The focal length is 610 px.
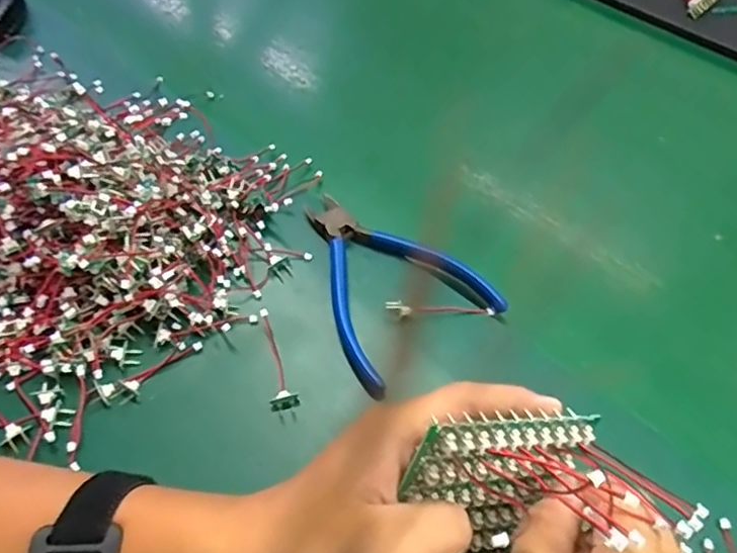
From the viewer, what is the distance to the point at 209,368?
35.9cm

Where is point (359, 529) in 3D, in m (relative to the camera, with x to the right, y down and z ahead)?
(-0.003, 0.093, 0.226)

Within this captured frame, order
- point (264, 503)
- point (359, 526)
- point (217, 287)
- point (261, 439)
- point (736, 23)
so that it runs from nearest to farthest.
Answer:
point (359, 526) → point (264, 503) → point (261, 439) → point (217, 287) → point (736, 23)

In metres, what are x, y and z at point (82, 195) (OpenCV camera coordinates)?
(-0.163, -0.046, 0.349)

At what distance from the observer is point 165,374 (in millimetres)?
357

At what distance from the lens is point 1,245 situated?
35.4 cm

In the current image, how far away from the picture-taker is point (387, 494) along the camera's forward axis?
0.235 meters

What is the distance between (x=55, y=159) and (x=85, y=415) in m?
0.146

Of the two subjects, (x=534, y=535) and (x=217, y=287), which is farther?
(x=217, y=287)

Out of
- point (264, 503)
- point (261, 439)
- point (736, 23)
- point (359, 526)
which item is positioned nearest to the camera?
point (359, 526)

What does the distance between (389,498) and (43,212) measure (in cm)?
26.1

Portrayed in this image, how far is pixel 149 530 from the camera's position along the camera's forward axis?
0.797ft

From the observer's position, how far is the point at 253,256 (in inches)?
15.82

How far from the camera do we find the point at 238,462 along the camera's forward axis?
1.092ft

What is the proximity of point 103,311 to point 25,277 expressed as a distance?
5.2 centimetres

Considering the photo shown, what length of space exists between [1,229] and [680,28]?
61.6 centimetres

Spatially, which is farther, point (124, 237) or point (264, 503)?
point (124, 237)

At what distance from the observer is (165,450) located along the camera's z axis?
33.3 cm

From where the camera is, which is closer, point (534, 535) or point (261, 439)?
point (534, 535)

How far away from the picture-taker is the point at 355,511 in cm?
22.8

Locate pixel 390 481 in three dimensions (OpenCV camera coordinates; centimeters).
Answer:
(0.8, 7.9, 23.5)

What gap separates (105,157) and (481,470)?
0.274 meters

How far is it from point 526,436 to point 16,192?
30.3 centimetres
